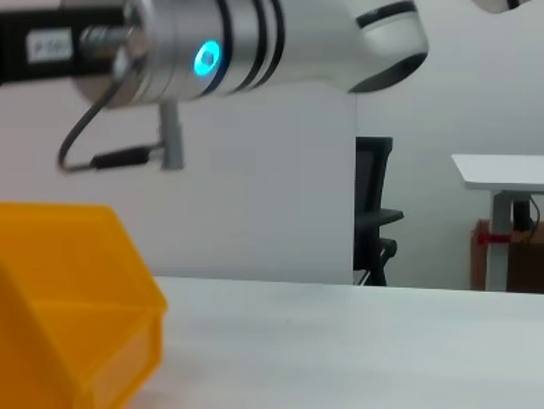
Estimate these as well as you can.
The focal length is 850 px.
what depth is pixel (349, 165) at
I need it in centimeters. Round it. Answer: 81 cm
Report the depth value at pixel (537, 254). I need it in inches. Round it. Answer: 92 in
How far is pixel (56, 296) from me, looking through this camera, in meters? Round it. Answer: 0.52 m
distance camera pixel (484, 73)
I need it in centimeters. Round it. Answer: 267 cm
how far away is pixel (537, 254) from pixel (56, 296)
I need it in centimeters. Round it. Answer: 202 cm
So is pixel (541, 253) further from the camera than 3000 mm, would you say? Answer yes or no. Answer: no
